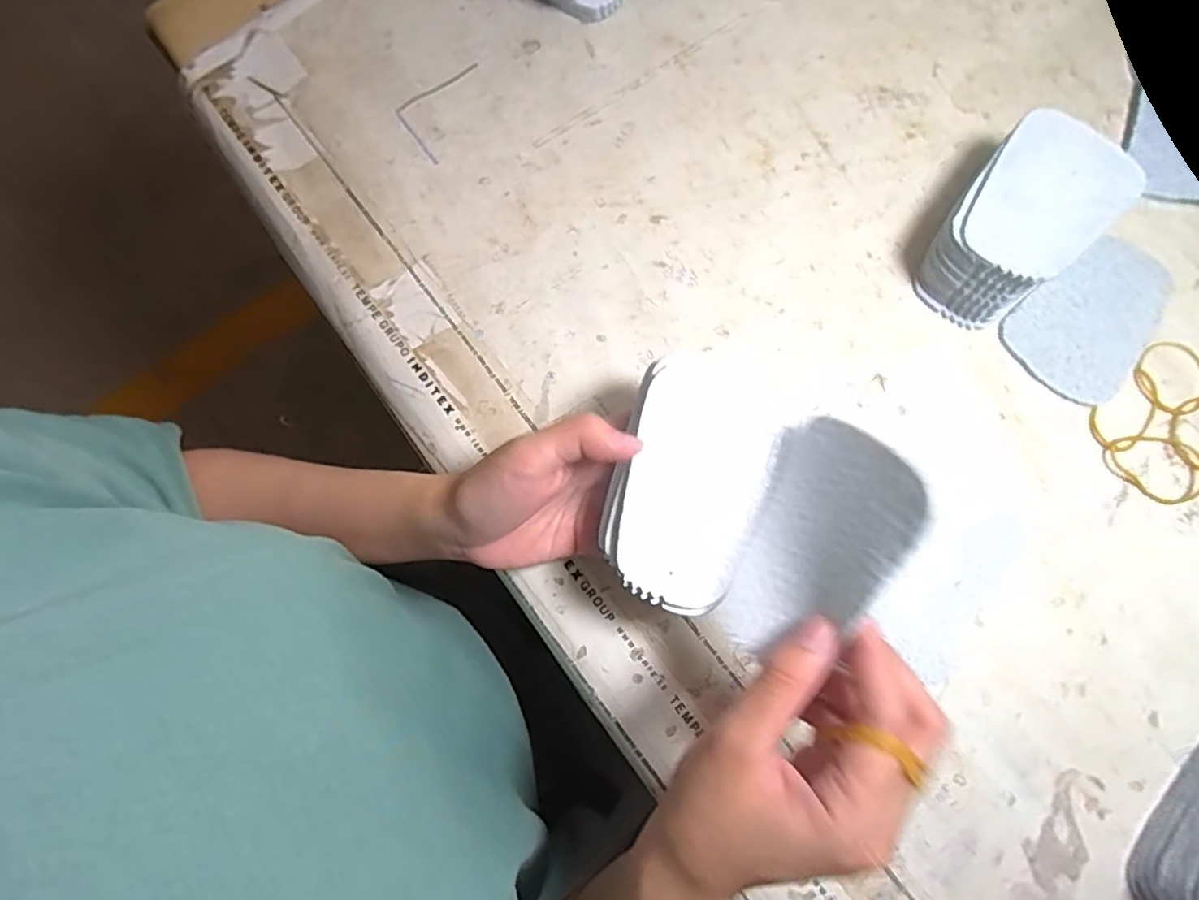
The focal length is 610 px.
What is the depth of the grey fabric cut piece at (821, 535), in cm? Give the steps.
Opposite edges: (845, 422), (757, 655)
Actual size ~ 9.5 cm
Size in the image = sqrt((845 - 757)**2 + (655 - 422)**2) = 249 px
Distance = focal length * actual size / size in the image = 610 * 9.5 / 249 = 23.3 cm
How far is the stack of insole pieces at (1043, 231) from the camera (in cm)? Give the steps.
Opposite edges: (1108, 138), (934, 311)
Actual size ~ 13.3 cm
Size in the image = sqrt((1108 - 934)**2 + (311 - 138)**2) = 245 px
Distance = focal length * actual size / size in the image = 610 * 13.3 / 245 = 33.1 cm
